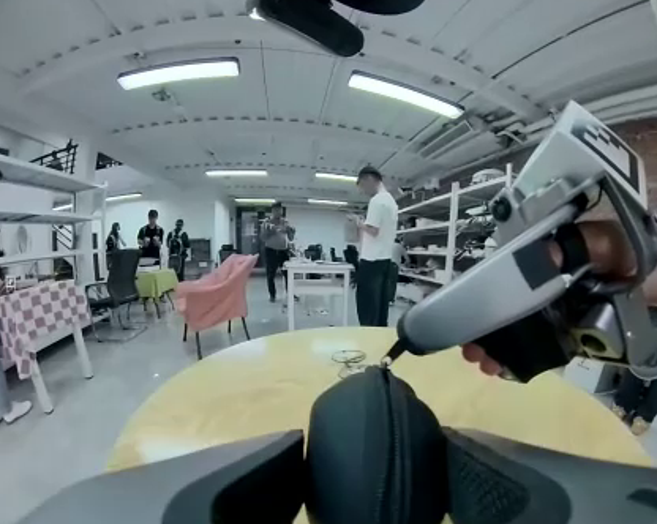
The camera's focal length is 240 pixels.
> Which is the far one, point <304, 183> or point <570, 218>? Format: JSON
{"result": "point <304, 183>"}
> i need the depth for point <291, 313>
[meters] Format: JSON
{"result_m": 2.11}
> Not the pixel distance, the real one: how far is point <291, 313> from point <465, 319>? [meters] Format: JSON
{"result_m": 2.10}
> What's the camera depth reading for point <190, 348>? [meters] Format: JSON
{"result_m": 2.14}
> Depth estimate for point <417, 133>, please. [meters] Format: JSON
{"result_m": 3.53}
